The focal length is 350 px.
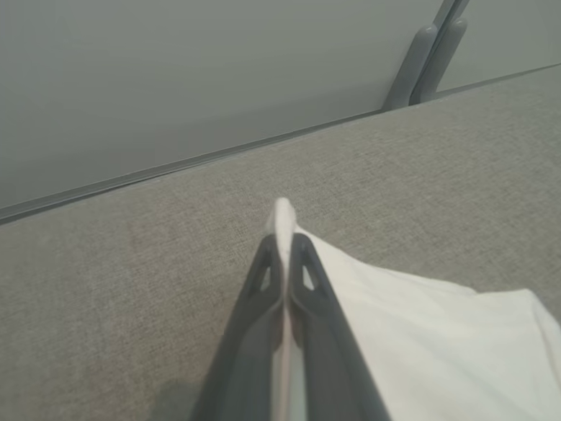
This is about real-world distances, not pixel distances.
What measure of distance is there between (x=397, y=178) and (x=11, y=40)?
0.347 meters

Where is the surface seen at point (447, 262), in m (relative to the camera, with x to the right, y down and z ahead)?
(0.076, 0.024, 0.156)

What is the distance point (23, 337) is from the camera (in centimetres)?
12.4

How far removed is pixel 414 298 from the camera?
0.143 metres

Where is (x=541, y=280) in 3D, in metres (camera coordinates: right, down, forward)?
(0.122, 0.033, 0.158)

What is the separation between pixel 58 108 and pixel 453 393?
1.416 feet

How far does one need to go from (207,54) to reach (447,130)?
29.1 cm

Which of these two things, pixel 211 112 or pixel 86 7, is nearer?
pixel 86 7

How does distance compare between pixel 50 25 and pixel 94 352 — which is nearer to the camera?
pixel 94 352

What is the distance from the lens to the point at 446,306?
143 millimetres

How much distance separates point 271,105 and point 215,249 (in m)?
0.390

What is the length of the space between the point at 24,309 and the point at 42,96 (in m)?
0.313

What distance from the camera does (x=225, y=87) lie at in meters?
0.454

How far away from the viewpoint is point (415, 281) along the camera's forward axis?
0.487 ft

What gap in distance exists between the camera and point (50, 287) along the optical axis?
0.451 feet

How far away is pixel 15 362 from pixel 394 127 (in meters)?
0.216

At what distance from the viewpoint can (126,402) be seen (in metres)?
0.108

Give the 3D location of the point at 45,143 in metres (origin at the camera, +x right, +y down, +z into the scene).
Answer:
(-0.264, -0.075, 0.404)

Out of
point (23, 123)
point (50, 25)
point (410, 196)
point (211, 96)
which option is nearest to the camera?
point (410, 196)

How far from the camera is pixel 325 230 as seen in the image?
159 millimetres

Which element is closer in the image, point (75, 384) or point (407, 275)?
point (75, 384)

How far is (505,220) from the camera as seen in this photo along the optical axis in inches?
7.00

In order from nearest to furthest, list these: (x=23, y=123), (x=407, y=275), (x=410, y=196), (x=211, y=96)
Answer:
1. (x=407, y=275)
2. (x=410, y=196)
3. (x=23, y=123)
4. (x=211, y=96)
